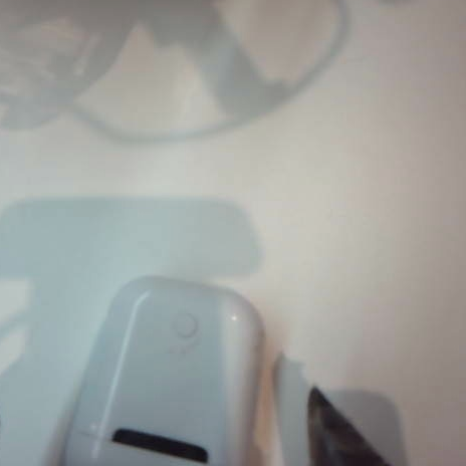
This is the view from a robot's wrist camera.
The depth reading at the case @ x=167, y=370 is 0.11 m.
